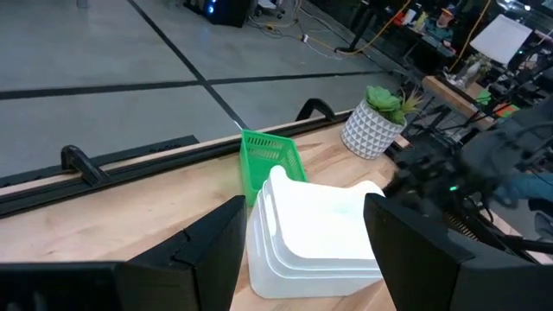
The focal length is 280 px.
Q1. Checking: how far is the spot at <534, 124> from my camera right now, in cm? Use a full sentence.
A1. From the lens, the spot at <534, 124> is about 42.0 cm away.

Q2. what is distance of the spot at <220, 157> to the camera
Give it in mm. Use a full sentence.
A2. Seen from the camera, the spot at <220, 157> lies at a depth of 535 mm.

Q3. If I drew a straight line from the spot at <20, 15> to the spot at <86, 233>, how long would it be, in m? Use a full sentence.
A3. The distance from the spot at <20, 15> to the spot at <86, 233> is 2.386 m.

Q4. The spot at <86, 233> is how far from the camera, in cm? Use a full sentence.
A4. From the lens, the spot at <86, 233> is about 34.7 cm away.

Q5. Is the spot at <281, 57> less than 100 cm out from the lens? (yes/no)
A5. No

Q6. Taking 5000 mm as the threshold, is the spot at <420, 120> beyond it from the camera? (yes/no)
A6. No

